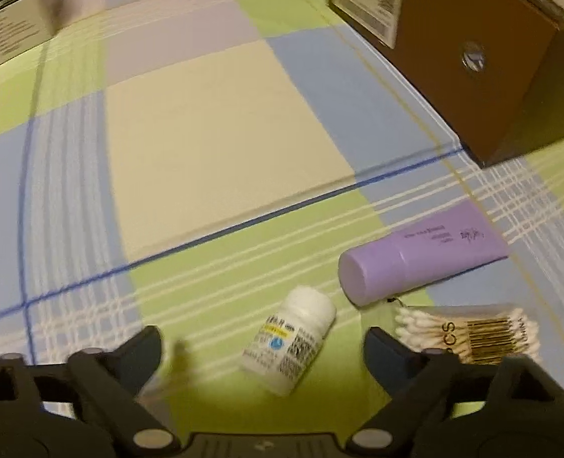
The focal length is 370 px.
Depth reading at pixel (301, 239)?

20.9 centimetres or so.

Which one is more in the foreground, pixel (52, 23) or the checked cloth near (222, 133)?

The checked cloth near (222, 133), I think.

Looking from the camera, how much further away is pixel (289, 56) than pixel (325, 312)?

12.8 centimetres farther.

how about pixel (248, 165), is it farther than 10 centimetres from the camera
Reply YES or NO.

YES.

Pixel (49, 337) — depth?

Maybe 17.5 centimetres.

Depth to pixel (33, 46), please.

Maybe 32.4 centimetres.

